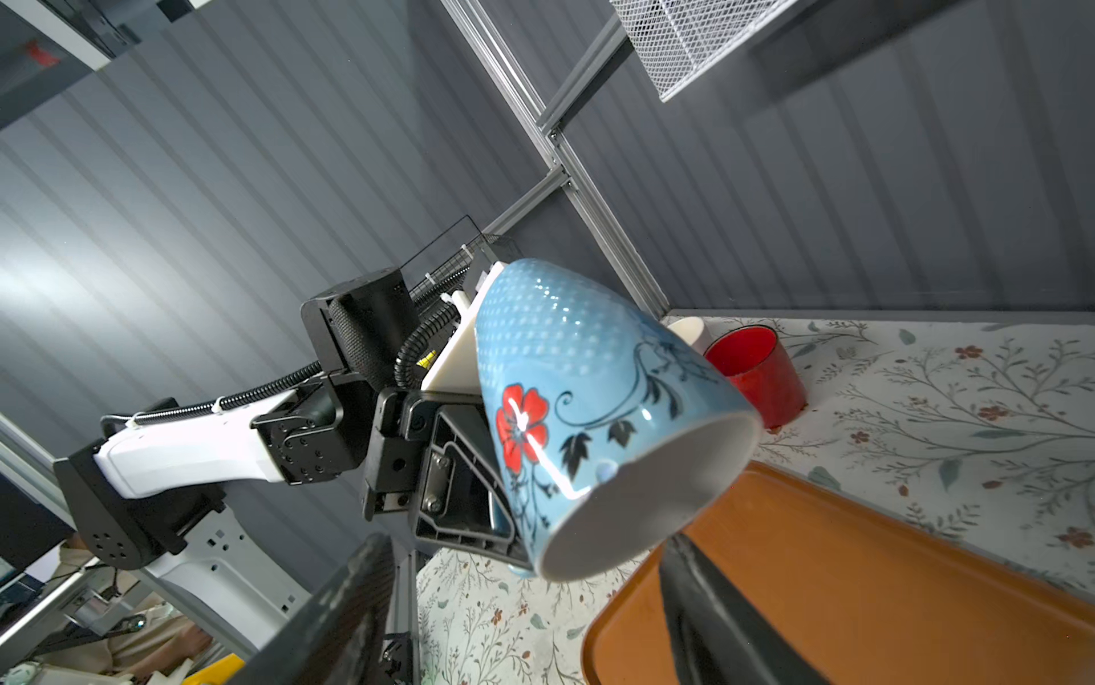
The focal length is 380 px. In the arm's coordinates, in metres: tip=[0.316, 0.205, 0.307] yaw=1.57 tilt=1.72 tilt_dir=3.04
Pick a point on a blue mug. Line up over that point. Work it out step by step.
Blue mug: at (625, 431)
Going straight down, the gripper lands: below the picture
Error right in the picture ≈ 0.036 m
Error up in the picture ≈ 0.008 m
Picture right, in the arm's axes = (cos(yaw), sin(yaw)) = (cos(1.57), sin(1.57)) = (0.001, 1.000)
Picture up, in the arm's axes = (-sin(yaw), cos(yaw)) = (-1.000, 0.001)
Move = error right × picture right + error up × picture up = 0.036 × (0.001, 1.000) + 0.008 × (-1.000, 0.001) = (-0.008, 0.036) m
New position = tip + move = (0.316, 0.205) + (-0.008, 0.036) = (0.308, 0.241) m
Length of the move = √((-0.008)² + 0.036²) = 0.037 m
Lined up before the move (within 0.02 m)? 0.037 ≥ 0.02, so no
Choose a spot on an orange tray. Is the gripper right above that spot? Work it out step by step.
Orange tray: at (891, 607)
Going straight down, the gripper lands: below the picture
Error right in the picture ≈ 0.111 m
Error up in the picture ≈ 0.129 m
Picture right, in the arm's axes = (cos(yaw), sin(yaw)) = (cos(1.57), sin(1.57)) = (0.001, 1.000)
Picture up, in the arm's axes = (-sin(yaw), cos(yaw)) = (-1.000, 0.001)
Move = error right × picture right + error up × picture up = 0.111 × (0.001, 1.000) + 0.129 × (-1.000, 0.001) = (-0.129, 0.111) m
New position = tip + move = (0.316, 0.205) + (-0.129, 0.111) = (0.187, 0.316) m
Length of the move = √((-0.129)² + 0.111²) = 0.170 m
Lined up (within 0.02 m)? 0.170 ≥ 0.02, so no
